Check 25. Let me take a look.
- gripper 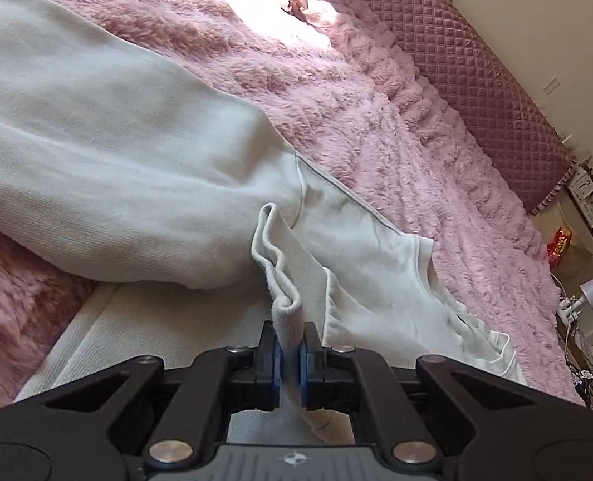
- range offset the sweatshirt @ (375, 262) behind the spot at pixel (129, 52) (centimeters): 12.1
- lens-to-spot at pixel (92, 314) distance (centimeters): 13.2
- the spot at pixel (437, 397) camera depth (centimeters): 8.5
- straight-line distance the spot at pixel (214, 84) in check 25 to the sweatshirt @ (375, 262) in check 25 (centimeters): 20.1
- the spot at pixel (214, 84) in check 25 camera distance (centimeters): 32.5
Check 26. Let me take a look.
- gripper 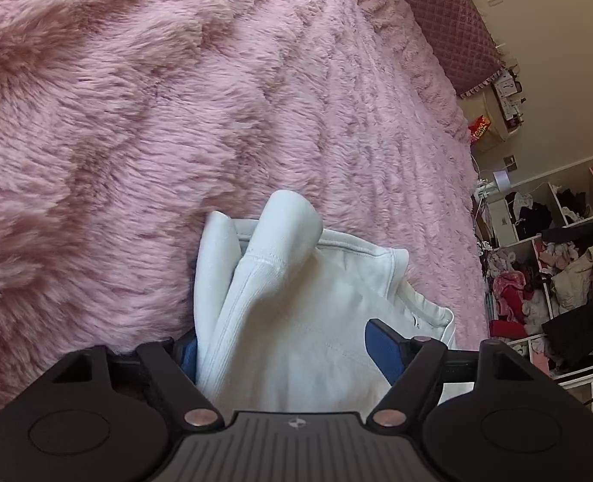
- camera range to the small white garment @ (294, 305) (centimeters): 18.1
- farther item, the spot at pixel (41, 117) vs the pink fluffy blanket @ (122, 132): pink fluffy blanket @ (122, 132)
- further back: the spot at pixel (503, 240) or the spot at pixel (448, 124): spot at pixel (503, 240)
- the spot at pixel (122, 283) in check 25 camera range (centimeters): 14.7
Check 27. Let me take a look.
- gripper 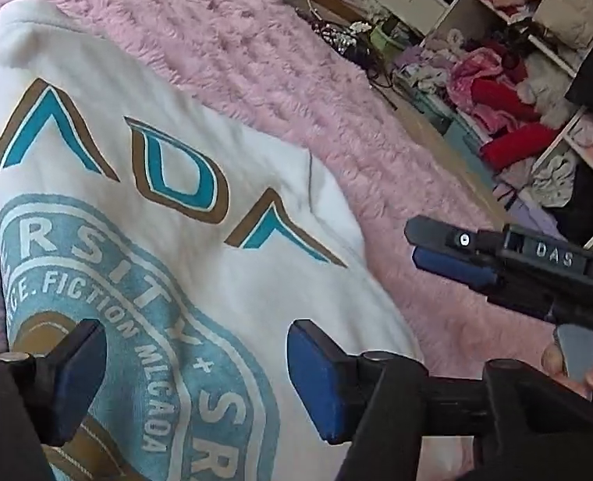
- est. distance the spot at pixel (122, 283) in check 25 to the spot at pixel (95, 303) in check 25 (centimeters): 1.4
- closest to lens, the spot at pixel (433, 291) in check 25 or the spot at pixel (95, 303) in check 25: spot at pixel (95, 303) in check 25
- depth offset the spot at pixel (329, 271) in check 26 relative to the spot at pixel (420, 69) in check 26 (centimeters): -88.9
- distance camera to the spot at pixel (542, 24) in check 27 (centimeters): 198.8
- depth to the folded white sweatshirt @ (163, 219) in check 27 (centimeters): 28.7
